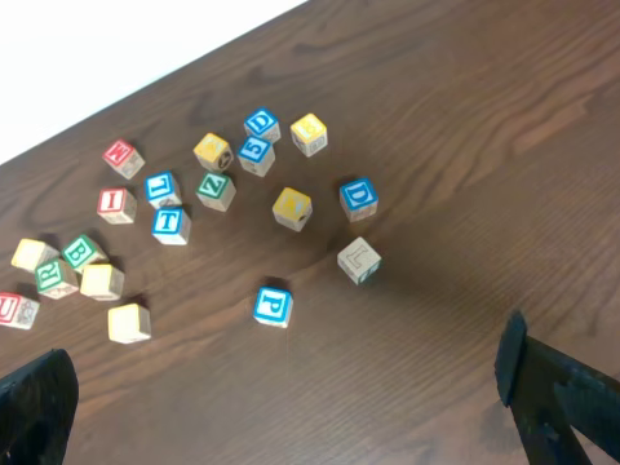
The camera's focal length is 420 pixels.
If this image were projected onto a thin translucent screen, which side of the block at pixel x=128, y=318 would the blue-faced cube at pixel x=275, y=302 seem to be on, right or left, to someone standing beside the projector? Format: JSON
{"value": "right"}
To help someone find the block at pixel x=128, y=318, should I tell them to look right of the blue-faced cube at pixel x=275, y=302 in the image? Format: JSON
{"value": "no"}
